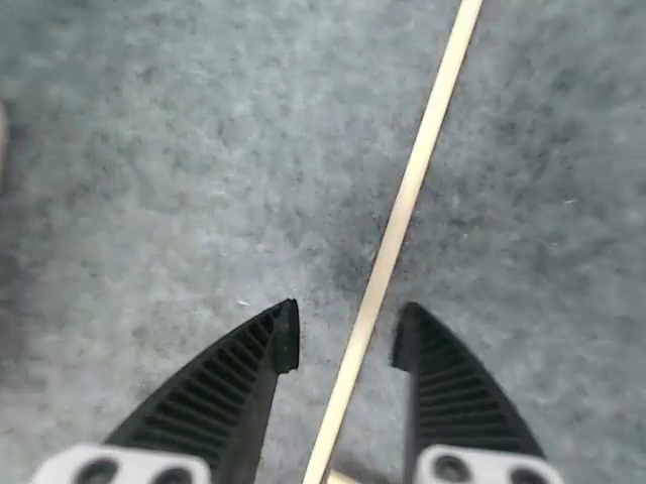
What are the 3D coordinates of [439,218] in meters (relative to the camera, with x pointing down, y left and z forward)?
(-0.006, -0.036, 0.138)

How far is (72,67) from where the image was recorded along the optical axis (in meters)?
0.146

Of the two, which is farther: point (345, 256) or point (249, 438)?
point (345, 256)

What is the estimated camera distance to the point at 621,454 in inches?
5.45

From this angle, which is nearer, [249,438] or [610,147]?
[249,438]

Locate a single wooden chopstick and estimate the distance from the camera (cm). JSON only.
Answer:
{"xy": [403, 213], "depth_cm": 13.7}

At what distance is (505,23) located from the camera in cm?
12.9

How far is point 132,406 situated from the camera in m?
0.155

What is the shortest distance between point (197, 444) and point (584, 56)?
0.449 feet

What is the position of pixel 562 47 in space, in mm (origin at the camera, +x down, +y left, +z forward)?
(-53, -68, 128)

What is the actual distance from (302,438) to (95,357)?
0.075 metres

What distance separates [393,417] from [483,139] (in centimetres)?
8.9

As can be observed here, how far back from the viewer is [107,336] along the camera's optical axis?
0.153 meters

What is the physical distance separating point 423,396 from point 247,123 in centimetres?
9.2

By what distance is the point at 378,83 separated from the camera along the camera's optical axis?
0.442 ft

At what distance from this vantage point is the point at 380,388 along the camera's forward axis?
0.146 metres

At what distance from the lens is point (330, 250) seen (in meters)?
0.143
